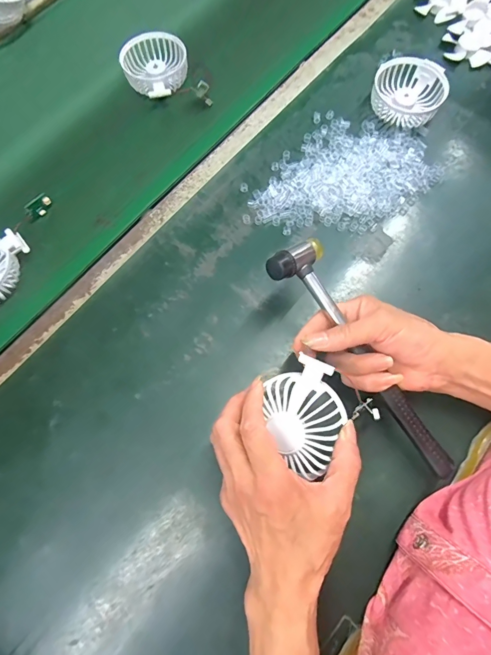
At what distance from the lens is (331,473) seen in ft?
0.865

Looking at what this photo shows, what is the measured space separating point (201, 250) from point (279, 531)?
0.961 feet

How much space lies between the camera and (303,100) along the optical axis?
1.584ft

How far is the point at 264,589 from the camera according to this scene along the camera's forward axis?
258 mm

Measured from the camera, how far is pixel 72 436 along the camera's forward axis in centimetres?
35.6

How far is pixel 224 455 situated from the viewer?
0.278 m

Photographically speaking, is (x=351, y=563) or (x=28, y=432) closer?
(x=351, y=563)

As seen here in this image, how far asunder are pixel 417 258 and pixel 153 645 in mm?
451

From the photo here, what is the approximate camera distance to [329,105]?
18.78 inches

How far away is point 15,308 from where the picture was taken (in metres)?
0.409

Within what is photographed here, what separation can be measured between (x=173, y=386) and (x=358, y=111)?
0.423 meters

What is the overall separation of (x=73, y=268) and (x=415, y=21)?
594 mm

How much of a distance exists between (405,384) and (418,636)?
0.173 m

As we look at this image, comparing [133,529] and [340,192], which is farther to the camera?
[340,192]

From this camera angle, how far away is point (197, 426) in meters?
0.362

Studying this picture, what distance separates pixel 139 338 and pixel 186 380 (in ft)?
0.222

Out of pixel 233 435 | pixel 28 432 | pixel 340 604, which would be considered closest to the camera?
pixel 233 435

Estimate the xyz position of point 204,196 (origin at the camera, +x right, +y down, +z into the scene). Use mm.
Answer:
(-49, -157, 436)

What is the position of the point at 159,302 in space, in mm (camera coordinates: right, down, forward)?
(-94, -27, 397)

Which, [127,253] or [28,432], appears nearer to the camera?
[28,432]

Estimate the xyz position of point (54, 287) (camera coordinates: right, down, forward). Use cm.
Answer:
(-22.6, -4.7, 42.8)

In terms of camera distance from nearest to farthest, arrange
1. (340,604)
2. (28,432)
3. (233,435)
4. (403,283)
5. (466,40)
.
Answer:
(233,435), (340,604), (28,432), (403,283), (466,40)

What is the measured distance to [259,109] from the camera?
485 mm
